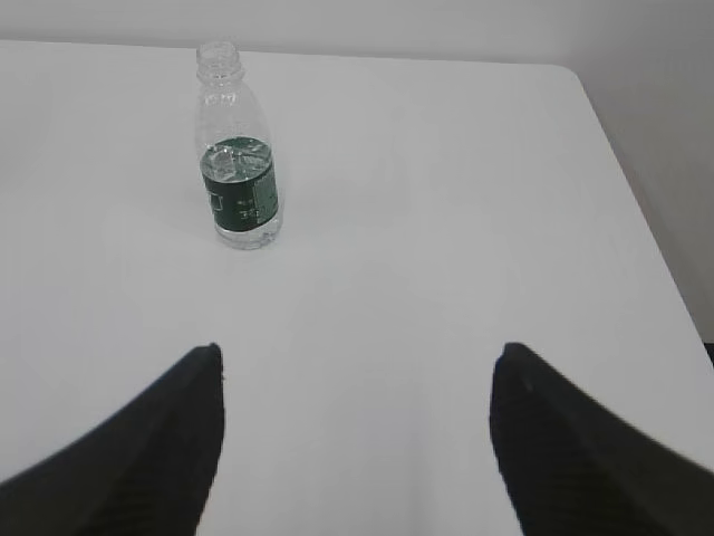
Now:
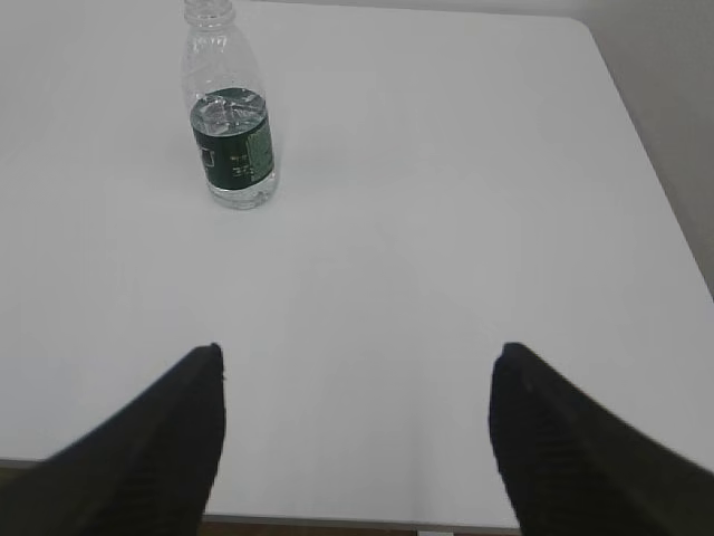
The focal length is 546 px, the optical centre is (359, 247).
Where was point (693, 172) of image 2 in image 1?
[684, 209]
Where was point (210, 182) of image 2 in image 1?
[218, 225]
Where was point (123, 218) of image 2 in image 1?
[135, 259]
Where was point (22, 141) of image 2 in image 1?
[41, 187]
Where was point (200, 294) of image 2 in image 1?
[208, 331]
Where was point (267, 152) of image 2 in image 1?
[272, 196]
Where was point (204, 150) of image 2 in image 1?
[213, 195]
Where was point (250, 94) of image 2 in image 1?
[257, 143]
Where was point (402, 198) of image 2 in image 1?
[399, 238]
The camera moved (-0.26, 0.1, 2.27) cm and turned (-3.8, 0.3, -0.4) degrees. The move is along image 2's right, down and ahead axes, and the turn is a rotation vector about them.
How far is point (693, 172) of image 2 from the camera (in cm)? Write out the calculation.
Match in image 1: (684, 209)
Lens distortion: small
With the camera's turn undone = (684, 209) rotated by (3.8, -0.3, 0.4) degrees = (683, 175)
Shift in x = 683 - 693 = -10 px
Pixels from centre = 683 - 359 = 324 px
Depth = (focal length * move right - pixels from centre * move ahead) / shift = (546 * (-0.26) - 324 * 2.27) / (-10) = (-141.96 - 735.48) / (-10) = -877.44 / (-10) = 87.7 cm
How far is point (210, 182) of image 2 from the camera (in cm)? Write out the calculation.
Match in image 1: (218, 225)
Lens distortion: small
With the camera's turn undone = (218, 225) rotated by (3.8, -0.3, 0.4) degrees = (215, 188)
Shift in y = 188 - 182 = 6 px, too small to triangulate
Estimated depth ~ 43.6 cm
